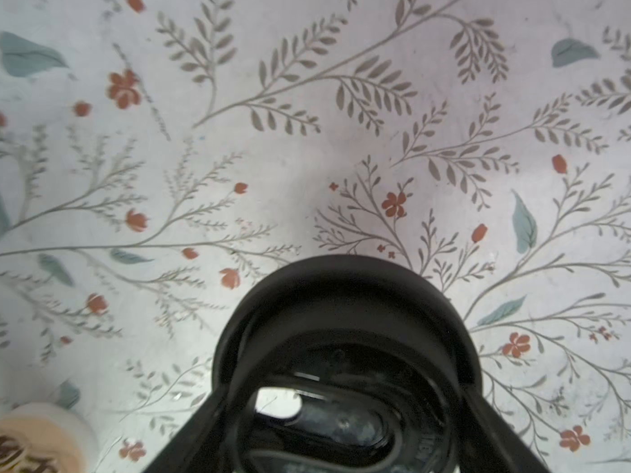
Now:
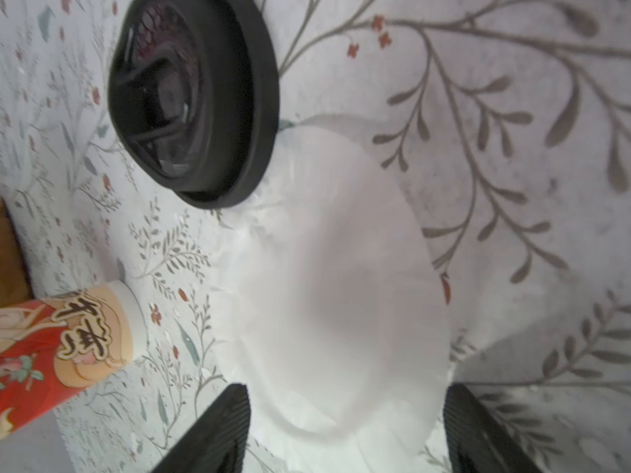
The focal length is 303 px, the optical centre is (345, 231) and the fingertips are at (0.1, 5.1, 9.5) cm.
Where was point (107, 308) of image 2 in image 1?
[64, 457]
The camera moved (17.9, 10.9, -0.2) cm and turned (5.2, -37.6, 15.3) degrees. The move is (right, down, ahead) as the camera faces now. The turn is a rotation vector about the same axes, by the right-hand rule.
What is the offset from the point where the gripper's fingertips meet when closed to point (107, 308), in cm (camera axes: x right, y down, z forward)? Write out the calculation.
Match in image 1: (64, 457)
Lens distortion: small
With the camera's turn undone = (64, 457) rotated by (-5.2, 37.6, -15.3) degrees = (363, 473)
Parallax in x = 363 - 107 = 256 px
Pixels from centre = 363 - 345 = 18 px
Depth = (focal length * move right - pixels from centre * move ahead) / parallax = (303 * 17.9 - 18 * (-0.2)) / 256 = (5423.7 - (-3.6)) / 256 = 5427.3 / 256 = 21.2 cm
Right of the camera: about -16.7 cm
Down from the camera: about 5.0 cm
From the fingertips = (right, down, depth) - fingertips = (-16.7, 5.0, 21.2) - (0.1, 5.1, 9.5) = (-16.8, -0.1, 11.7) cm
Between the fingers? no
